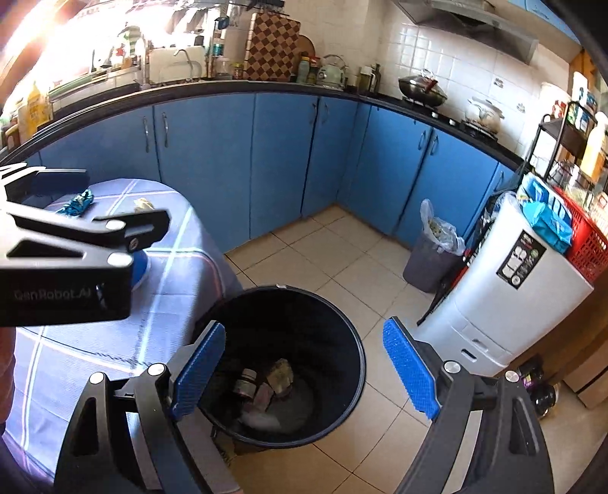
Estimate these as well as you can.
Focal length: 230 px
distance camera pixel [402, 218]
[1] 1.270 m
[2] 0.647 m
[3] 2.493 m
[1] 1.270 m
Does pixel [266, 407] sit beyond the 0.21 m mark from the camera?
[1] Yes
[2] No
[1] Yes
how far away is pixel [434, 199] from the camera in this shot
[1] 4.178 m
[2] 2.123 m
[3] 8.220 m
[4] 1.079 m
[4] 1.079 m
